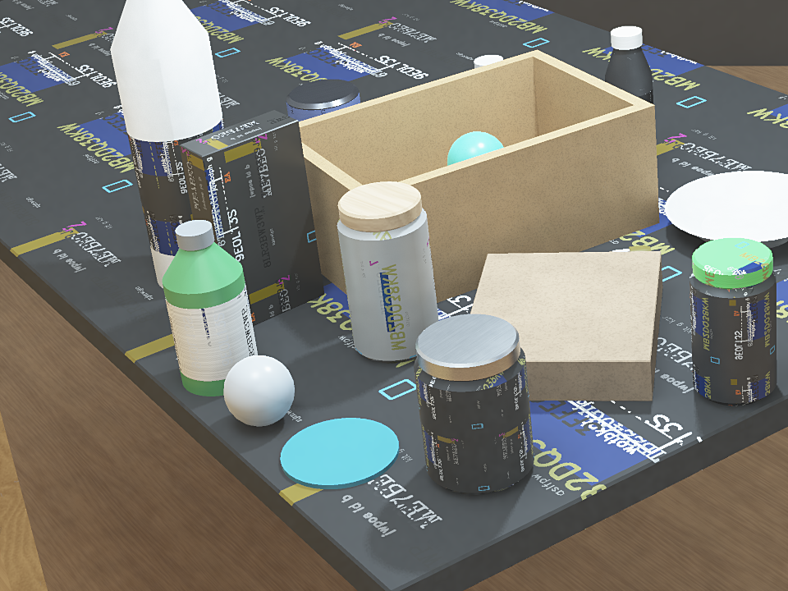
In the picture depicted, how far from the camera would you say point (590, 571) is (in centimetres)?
223.5

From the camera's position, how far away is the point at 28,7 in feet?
7.92

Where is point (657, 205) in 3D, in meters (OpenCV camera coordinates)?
(0.248, -0.085, 1.574)

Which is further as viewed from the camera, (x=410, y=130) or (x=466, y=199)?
(x=410, y=130)

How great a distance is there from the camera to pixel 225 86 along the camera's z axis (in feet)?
6.69

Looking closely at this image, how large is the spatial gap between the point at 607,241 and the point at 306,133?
0.30 metres

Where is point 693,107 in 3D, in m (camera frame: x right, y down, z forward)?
(0.325, -0.205, 1.819)

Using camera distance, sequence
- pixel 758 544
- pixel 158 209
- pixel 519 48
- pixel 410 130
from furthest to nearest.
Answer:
pixel 758 544 > pixel 519 48 > pixel 410 130 > pixel 158 209

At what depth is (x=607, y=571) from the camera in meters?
2.23

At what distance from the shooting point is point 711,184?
1599mm

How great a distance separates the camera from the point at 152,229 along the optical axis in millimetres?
1548

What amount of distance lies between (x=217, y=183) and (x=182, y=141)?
90 mm

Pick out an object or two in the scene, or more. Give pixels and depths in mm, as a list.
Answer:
- jar (387, 269): 1360 mm
- bottle (207, 309): 1356 mm

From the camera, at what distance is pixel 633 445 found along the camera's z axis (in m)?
1.26

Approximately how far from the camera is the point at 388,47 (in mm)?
2096

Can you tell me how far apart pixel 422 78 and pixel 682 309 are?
65.1cm

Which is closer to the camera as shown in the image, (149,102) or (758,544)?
(149,102)

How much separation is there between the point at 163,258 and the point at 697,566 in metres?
0.99
